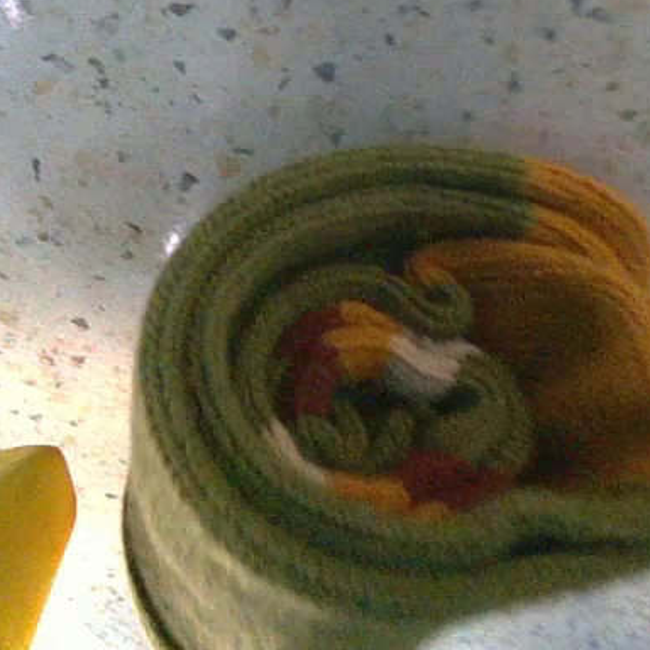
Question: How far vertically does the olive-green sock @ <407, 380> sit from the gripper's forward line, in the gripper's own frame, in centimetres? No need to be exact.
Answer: 2 cm up

